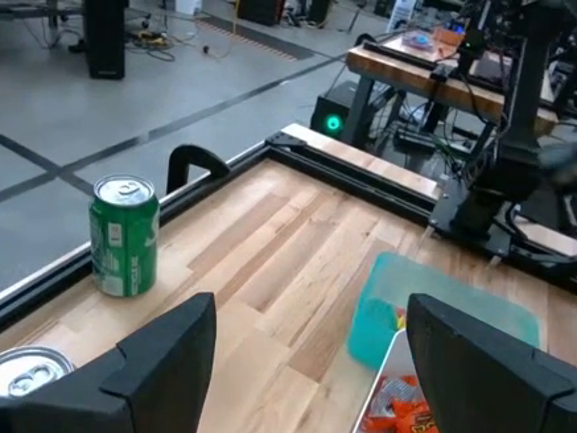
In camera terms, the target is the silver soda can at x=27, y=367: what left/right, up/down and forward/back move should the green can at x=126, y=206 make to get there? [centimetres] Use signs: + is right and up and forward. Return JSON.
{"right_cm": -1.1, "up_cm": -10.5, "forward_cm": -13.6}

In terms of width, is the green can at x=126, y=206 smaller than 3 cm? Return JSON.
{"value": false}

